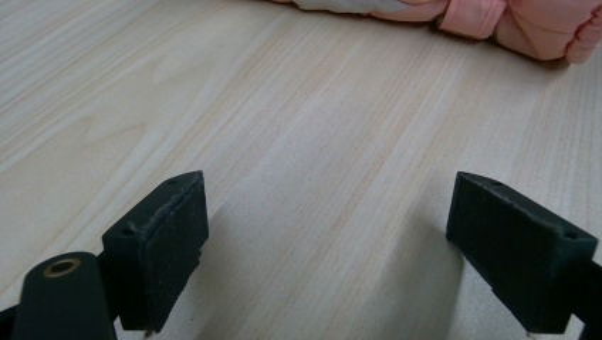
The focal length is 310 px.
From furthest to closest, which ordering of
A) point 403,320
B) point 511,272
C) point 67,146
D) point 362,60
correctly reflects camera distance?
point 362,60
point 67,146
point 403,320
point 511,272

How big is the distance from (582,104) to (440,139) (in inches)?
2.61

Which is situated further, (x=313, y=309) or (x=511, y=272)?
(x=313, y=309)

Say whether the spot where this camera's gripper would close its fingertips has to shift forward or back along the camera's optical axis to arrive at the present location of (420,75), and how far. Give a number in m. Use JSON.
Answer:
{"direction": "forward", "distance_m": 0.023}

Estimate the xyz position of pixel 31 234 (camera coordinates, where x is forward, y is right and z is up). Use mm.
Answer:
(102, -89, -21)

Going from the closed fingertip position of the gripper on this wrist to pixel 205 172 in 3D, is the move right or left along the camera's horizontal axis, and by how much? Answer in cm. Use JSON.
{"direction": "left", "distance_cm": 4.5}

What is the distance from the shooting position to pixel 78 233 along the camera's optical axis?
4.02 inches

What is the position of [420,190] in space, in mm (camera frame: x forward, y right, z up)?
(110, 43, -7)

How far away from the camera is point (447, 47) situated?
0.145 metres

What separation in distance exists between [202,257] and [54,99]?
0.319 feet

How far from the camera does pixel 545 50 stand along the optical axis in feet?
0.435

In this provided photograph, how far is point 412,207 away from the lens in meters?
0.107

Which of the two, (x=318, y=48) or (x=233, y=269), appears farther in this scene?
(x=318, y=48)

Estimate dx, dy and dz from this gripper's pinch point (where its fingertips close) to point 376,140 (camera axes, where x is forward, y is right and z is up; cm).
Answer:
(0.7, 2.0, 1.9)

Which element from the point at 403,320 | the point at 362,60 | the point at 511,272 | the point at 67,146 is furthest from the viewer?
the point at 362,60

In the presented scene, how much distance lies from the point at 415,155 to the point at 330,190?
36 mm

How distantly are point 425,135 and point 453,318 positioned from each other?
6.6 centimetres

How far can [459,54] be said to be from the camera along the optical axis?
0.470ft

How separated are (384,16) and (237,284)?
0.450 feet

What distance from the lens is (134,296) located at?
61 mm

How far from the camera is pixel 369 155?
0.117 m

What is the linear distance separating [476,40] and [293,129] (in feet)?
0.337

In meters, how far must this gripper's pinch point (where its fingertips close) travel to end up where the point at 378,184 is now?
0.019

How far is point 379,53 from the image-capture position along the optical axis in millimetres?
143

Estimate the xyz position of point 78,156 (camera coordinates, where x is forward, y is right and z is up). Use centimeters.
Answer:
(11.6, -8.4, 0.5)

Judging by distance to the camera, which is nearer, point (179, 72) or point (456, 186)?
point (456, 186)

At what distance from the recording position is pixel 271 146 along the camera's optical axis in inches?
4.67
